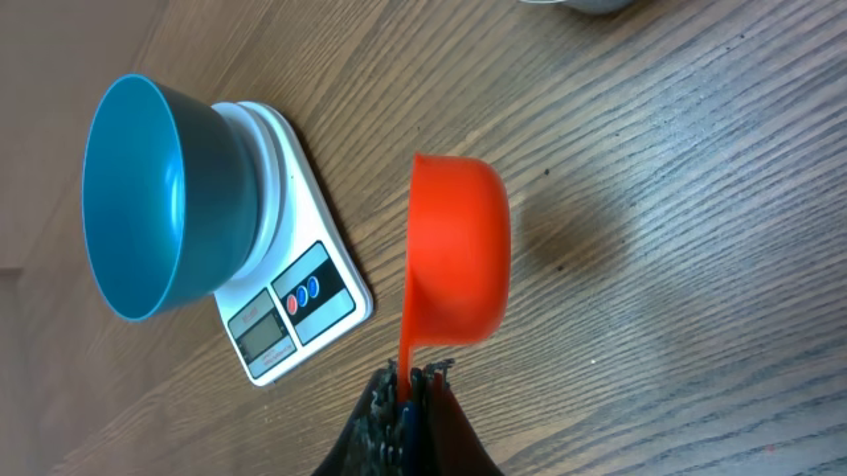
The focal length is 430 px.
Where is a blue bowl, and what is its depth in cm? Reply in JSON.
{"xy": [168, 173], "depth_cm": 36.5}
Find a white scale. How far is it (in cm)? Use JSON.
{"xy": [295, 299], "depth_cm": 31.7}
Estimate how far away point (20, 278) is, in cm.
82.6
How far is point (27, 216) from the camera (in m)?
0.704
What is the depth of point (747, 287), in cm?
17.9
